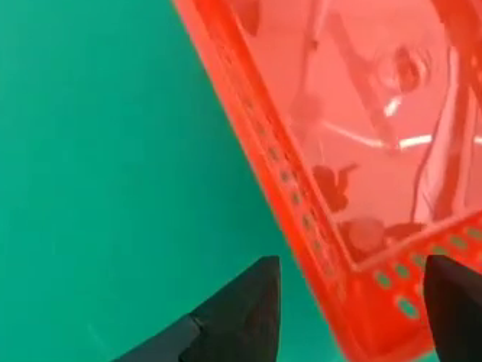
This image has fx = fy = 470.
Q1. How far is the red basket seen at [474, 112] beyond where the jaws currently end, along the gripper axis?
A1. 73 mm.

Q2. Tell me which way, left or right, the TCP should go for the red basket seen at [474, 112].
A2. Right.

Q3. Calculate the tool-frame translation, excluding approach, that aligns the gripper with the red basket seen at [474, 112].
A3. Right 49 mm; up 24 mm.

